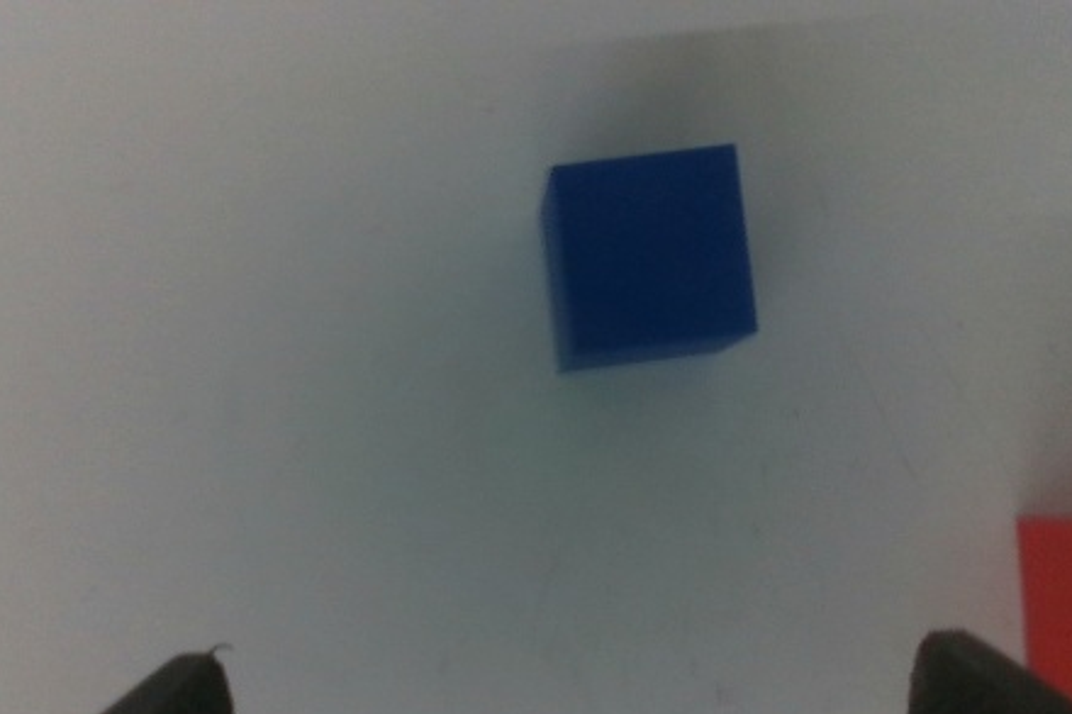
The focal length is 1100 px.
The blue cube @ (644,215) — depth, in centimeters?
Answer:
28.4 cm
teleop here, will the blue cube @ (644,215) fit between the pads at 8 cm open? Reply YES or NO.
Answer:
YES
